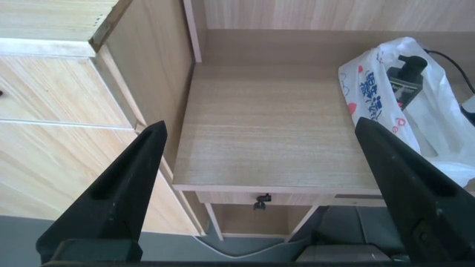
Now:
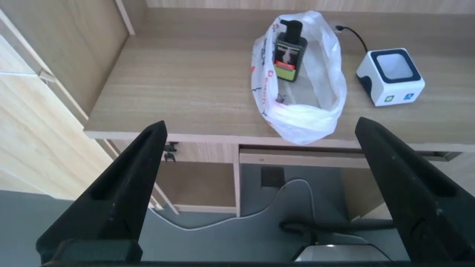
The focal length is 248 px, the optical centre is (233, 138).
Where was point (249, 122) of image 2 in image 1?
[359, 171]
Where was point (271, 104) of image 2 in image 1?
hidden
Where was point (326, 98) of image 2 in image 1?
[440, 140]
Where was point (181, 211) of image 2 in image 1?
[226, 236]
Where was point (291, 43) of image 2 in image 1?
[407, 81]
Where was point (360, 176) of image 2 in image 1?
hidden
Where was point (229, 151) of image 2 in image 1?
[324, 197]
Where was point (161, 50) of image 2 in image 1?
[235, 80]
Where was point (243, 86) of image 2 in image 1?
[340, 124]
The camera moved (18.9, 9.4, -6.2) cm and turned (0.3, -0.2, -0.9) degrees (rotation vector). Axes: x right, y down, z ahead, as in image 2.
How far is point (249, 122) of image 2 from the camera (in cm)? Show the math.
Same point in image 1: (359, 171)
Lens distortion: small
Without the rotation = (359, 171) rotated by (-0.3, 0.2, 0.9) degrees = (360, 174)
Disparity in x = 360 - 249 = 111 px
Pixels from centre = 360 - 233 = 127 px
Depth = (focal length * move right - pixels from centre * move ahead) / disparity = (248 * 18.9 - 127 * (-6.2)) / 111 = (4687.2 - (-787.4)) / 111 = 5474.6 / 111 = 49.3 cm
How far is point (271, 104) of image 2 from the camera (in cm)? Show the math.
Same point in image 1: hidden, so can't triangulate
Depth ~ 41.2 cm
